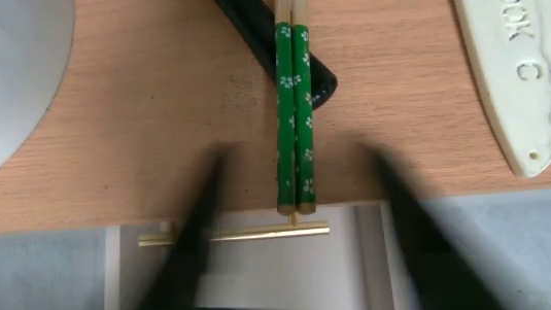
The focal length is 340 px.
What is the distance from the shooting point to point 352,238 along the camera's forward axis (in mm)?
502

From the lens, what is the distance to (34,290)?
0.861 metres

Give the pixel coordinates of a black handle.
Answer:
(255, 37)

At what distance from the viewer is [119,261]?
398mm

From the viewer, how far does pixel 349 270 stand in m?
0.494

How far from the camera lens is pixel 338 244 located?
0.503 metres

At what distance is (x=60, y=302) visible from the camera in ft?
2.808

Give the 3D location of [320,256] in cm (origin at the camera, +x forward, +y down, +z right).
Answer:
(50.3, 15.2, 6.7)

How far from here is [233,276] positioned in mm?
508

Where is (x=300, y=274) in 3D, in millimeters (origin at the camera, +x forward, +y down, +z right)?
(502, 178, 37)

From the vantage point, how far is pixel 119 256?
39.9cm
